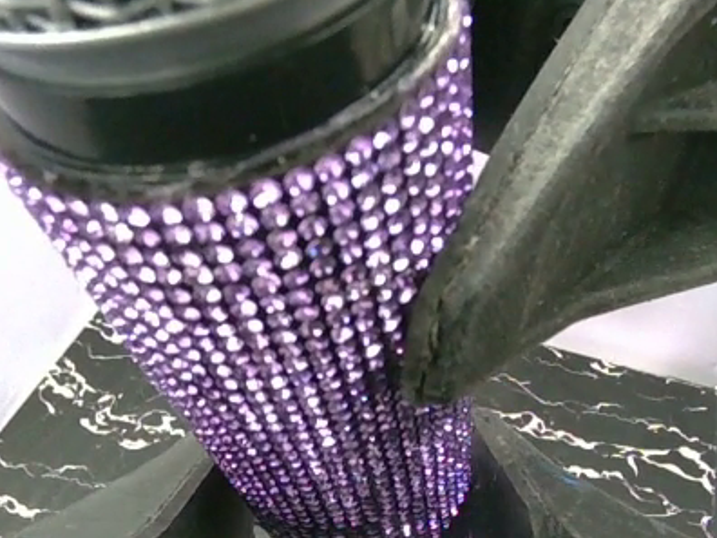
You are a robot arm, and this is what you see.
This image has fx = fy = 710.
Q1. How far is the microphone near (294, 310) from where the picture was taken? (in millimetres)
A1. 63 millimetres.

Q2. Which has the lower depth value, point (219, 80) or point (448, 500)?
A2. Point (219, 80).

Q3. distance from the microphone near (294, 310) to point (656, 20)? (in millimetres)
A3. 44 millimetres.

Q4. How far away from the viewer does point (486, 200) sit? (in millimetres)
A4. 65 millimetres.

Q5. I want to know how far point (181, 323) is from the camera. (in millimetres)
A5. 64 millimetres.

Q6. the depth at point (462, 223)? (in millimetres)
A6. 65 millimetres.

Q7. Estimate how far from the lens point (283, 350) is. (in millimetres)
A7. 66 millimetres.

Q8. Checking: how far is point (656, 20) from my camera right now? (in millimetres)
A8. 69 millimetres.

